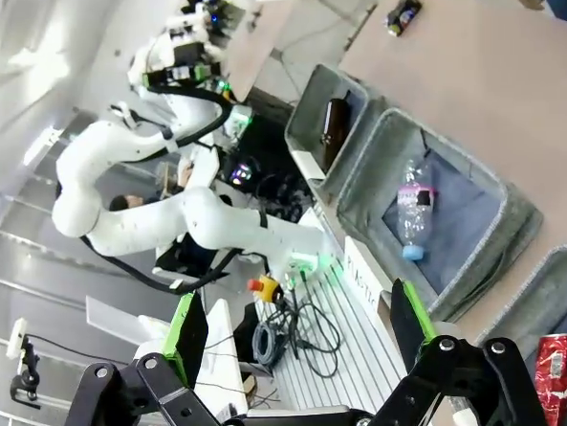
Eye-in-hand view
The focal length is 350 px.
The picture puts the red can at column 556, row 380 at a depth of 24.6 centimetres.
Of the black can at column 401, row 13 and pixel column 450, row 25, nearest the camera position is pixel column 450, row 25.
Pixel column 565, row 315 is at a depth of 28.3 centimetres.
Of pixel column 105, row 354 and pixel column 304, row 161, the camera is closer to pixel column 304, row 161.
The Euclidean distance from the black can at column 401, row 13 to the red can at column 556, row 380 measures 79.7 centimetres.
